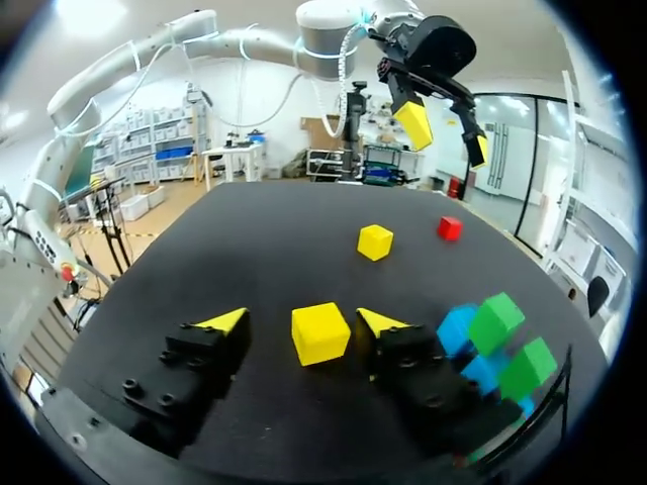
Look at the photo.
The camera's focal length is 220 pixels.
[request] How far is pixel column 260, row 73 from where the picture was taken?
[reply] ~3.21 metres
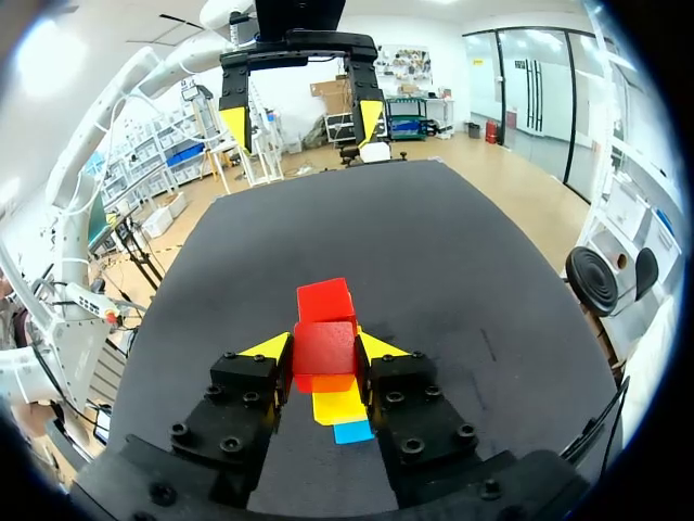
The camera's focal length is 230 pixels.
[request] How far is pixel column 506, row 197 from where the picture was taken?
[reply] ~1.76 metres
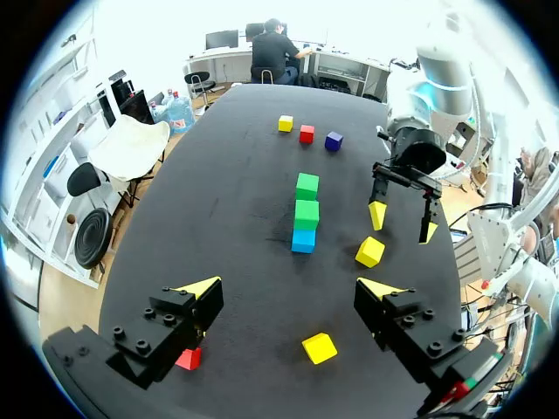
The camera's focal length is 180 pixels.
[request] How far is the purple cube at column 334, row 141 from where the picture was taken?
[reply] ~0.38 metres
